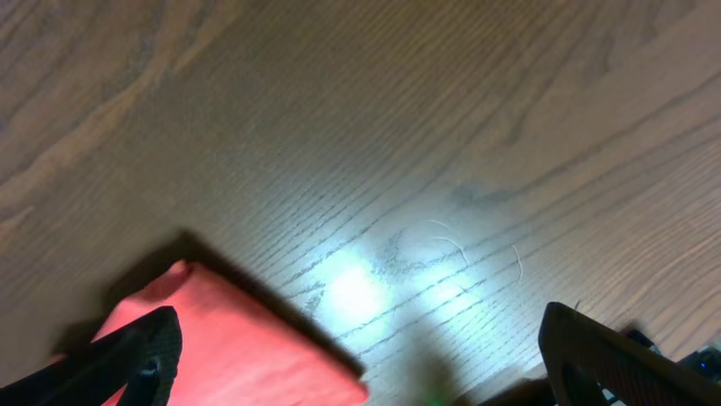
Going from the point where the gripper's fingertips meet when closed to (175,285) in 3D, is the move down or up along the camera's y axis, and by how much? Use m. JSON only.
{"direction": "down", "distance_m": 0.026}

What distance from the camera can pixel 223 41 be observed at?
22.9 cm

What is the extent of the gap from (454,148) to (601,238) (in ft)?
0.468

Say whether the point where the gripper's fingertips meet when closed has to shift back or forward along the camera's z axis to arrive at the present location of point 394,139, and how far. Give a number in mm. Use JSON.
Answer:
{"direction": "forward", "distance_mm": 159}

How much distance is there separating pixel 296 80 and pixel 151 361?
194mm

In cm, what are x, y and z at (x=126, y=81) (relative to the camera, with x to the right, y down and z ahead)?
(-14.8, -7.7, 23.3)

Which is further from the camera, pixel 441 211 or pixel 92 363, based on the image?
pixel 441 211

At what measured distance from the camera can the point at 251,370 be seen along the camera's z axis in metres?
0.283

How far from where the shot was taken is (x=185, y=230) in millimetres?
265

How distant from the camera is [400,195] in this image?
0.266m

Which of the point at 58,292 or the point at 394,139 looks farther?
the point at 58,292

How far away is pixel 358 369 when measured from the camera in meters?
0.310

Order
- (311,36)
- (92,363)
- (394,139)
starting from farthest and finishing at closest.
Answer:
(394,139) → (311,36) → (92,363)

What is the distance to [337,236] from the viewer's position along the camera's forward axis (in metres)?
0.273

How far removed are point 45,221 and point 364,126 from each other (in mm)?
236

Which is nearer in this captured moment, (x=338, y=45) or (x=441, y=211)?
(x=338, y=45)

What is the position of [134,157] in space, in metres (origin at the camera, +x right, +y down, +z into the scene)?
(-0.152, -0.030, 0.248)

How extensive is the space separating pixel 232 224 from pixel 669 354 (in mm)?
393

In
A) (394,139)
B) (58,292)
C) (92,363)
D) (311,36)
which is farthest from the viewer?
(58,292)

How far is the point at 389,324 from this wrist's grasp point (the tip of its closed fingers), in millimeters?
215

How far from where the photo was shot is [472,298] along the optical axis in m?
0.295

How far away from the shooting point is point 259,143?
24.9 centimetres

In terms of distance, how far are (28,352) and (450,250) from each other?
0.342m

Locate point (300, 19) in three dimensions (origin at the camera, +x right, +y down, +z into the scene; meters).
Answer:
(-0.036, -0.114, 0.228)

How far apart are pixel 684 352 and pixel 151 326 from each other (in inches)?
16.89

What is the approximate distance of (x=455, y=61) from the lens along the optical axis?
0.240 metres

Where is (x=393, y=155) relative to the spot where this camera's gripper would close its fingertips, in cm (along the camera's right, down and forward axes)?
(2.6, -6.7, 16.2)
